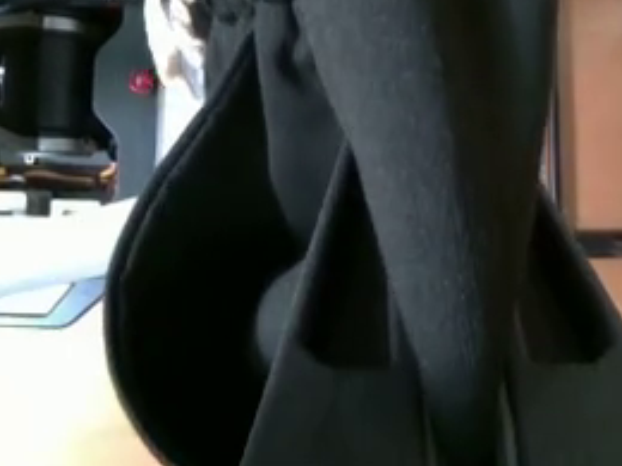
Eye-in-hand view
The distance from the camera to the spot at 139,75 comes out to 95.1 centimeters.
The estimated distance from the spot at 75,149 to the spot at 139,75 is 14.6 centimeters.
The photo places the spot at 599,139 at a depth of 113.6 centimeters.
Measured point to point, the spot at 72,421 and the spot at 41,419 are 4.7 centimeters apart.
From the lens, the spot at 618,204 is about 114.2 centimeters away.
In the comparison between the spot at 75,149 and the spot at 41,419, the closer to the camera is the spot at 75,149.
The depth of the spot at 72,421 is 124.7 centimeters.
